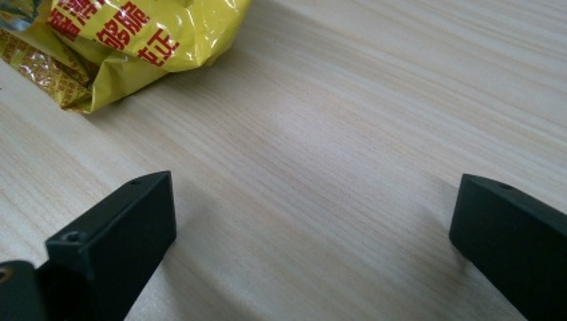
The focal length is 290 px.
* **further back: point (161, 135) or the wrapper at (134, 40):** point (161, 135)
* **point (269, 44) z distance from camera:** 5 in
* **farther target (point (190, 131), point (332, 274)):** point (190, 131)
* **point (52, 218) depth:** 4 in
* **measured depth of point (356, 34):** 6 in
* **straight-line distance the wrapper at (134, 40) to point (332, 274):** 4 in
